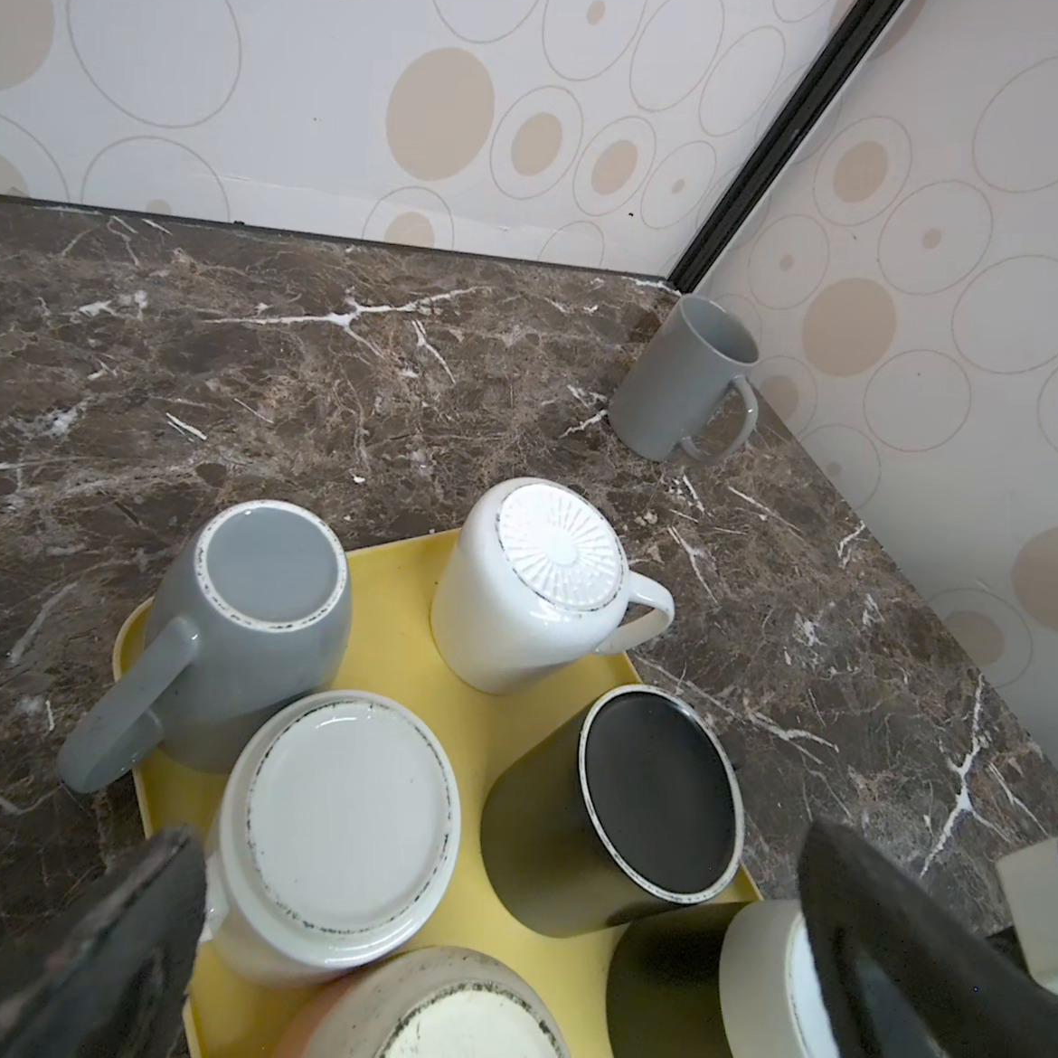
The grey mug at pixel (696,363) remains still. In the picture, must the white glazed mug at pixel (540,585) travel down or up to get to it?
up
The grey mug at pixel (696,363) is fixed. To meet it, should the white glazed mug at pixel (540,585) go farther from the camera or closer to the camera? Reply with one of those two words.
farther
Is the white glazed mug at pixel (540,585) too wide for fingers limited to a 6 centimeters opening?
yes
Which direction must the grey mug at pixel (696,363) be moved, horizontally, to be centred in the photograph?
left
